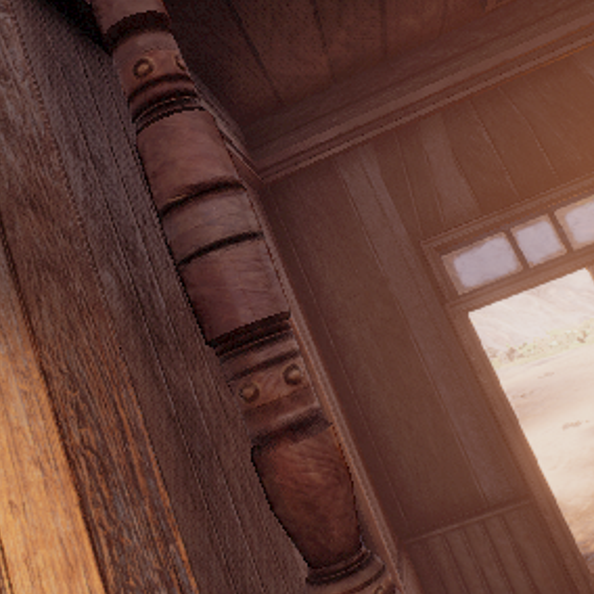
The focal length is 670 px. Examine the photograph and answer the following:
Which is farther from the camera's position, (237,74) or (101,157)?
(237,74)

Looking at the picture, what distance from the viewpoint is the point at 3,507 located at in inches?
66.8

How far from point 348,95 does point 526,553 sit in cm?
368

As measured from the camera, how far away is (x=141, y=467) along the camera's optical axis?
1651mm

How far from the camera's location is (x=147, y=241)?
220cm

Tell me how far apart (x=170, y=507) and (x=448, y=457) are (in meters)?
4.13

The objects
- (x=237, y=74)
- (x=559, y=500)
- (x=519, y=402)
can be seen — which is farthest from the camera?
(x=519, y=402)

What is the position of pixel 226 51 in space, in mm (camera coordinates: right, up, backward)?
(-470, 1642, -4231)

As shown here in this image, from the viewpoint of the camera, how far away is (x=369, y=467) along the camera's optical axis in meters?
5.55

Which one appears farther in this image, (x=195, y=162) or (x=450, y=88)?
(x=450, y=88)

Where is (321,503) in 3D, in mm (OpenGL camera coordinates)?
(43, -458, -1661)

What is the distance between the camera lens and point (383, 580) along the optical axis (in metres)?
1.69

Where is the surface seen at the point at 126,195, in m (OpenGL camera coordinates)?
(-0.57, 0.34, -2.16)

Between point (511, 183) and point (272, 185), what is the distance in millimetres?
1911

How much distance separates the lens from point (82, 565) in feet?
5.46

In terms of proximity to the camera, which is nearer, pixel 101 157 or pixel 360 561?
pixel 360 561

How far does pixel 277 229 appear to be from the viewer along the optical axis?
5688mm

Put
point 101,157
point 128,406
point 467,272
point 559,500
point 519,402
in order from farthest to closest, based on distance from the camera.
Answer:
point 467,272 > point 519,402 > point 559,500 > point 101,157 > point 128,406

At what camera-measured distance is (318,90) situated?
5611mm

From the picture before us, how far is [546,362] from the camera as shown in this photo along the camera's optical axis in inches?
1024

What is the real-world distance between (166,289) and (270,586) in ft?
3.06

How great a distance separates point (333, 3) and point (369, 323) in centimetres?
253

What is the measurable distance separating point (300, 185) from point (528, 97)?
196cm
